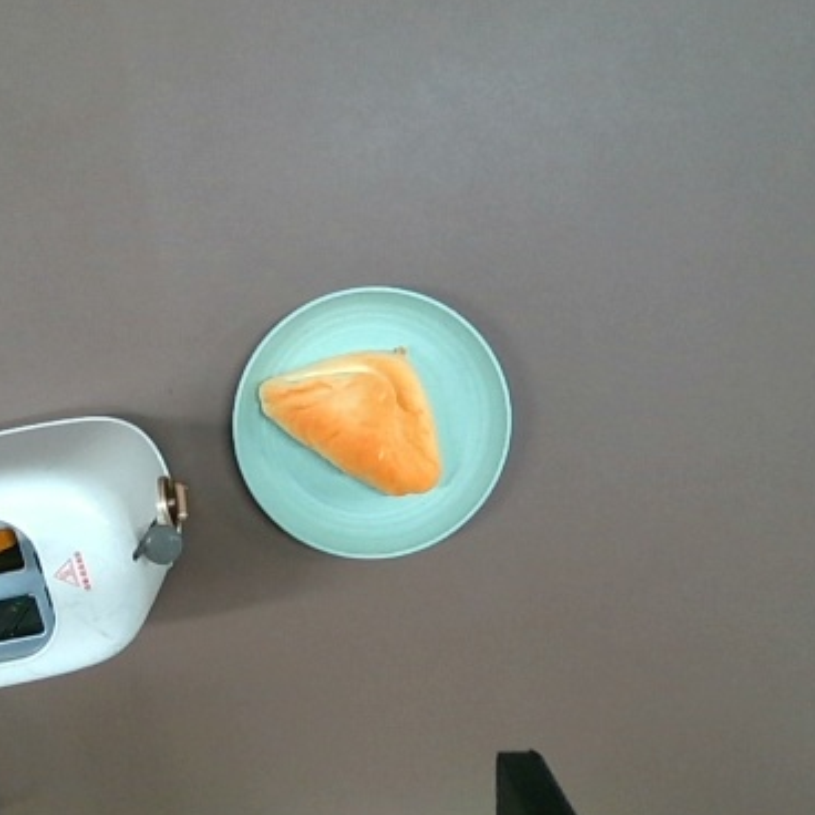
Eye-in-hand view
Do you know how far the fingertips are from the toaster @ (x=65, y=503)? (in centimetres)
35.6 centimetres
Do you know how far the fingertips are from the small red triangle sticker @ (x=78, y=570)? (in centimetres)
35.9 centimetres
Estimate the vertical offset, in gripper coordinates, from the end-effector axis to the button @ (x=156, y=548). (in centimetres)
down by 4.9 centimetres
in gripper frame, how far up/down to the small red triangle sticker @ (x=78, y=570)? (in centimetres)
down by 5.7 centimetres
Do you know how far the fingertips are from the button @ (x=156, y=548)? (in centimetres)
36.4 centimetres
